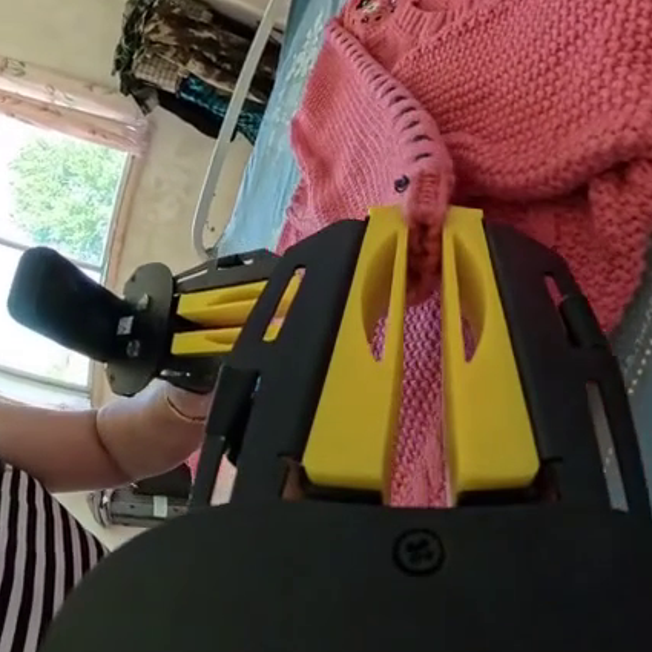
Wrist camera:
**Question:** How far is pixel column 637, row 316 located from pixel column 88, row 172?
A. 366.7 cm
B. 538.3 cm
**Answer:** A

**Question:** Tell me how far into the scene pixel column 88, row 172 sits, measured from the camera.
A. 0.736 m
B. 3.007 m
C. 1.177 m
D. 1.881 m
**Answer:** B

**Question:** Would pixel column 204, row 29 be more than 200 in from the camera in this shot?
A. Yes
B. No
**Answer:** B

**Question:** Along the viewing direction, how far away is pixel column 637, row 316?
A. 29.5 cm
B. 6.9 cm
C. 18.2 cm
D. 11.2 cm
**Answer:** C

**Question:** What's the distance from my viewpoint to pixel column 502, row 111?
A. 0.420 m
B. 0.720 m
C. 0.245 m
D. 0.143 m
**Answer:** C

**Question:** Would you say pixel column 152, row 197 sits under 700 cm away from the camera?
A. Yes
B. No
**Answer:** A

